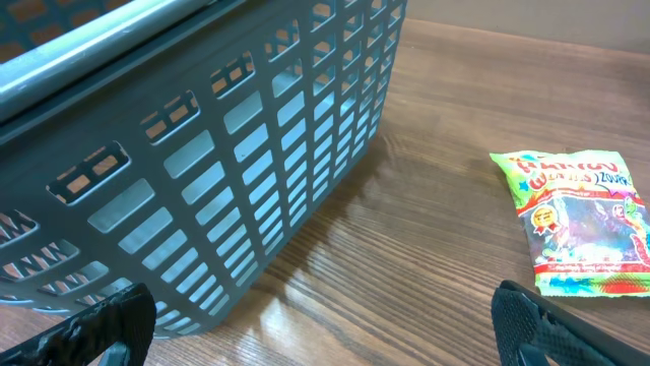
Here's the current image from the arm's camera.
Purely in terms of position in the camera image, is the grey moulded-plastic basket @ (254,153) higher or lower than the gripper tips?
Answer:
Higher
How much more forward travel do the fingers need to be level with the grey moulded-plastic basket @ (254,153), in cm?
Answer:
11.3 centimeters
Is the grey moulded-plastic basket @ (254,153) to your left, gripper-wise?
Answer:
Yes
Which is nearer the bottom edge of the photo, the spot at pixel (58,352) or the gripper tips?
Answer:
The spot at pixel (58,352)
